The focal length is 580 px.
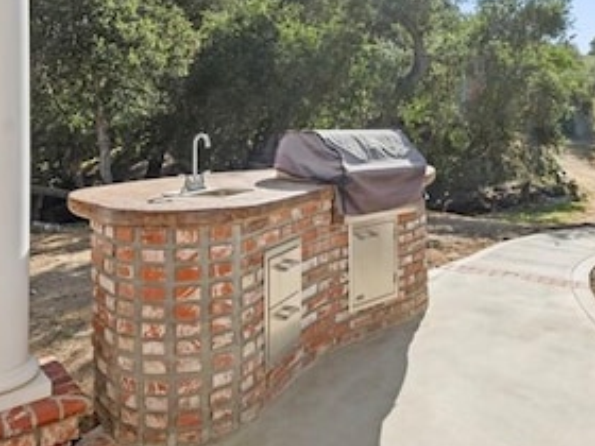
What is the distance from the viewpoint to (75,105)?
9041 mm

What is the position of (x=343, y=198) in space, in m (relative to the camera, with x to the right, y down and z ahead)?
(0.32, -0.18, 3.85)

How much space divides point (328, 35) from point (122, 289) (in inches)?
375

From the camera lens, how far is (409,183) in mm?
4164

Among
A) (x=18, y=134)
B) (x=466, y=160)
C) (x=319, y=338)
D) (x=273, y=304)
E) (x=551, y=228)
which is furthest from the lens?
(x=466, y=160)

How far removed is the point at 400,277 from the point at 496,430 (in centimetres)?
164

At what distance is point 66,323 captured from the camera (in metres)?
5.43

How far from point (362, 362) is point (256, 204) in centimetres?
156

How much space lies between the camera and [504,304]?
4.95 m

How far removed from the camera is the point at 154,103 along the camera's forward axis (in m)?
9.62

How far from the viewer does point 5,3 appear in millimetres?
2658

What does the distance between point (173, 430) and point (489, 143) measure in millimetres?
12049

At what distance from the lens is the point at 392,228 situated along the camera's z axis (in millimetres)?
4411

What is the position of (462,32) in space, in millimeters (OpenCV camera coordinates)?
(3947, -4531, 12879)

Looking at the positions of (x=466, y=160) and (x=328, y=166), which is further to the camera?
(x=466, y=160)

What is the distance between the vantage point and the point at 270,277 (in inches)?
130

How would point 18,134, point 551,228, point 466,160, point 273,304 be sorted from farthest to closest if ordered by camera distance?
point 466,160
point 551,228
point 273,304
point 18,134

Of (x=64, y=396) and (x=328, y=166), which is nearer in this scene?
(x=64, y=396)

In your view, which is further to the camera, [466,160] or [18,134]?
[466,160]

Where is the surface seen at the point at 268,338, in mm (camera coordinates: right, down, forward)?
(-133, 614, 3371)

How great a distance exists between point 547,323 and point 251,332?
2.56m

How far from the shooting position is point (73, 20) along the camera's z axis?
8.32 m

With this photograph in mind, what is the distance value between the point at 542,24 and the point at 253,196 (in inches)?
463
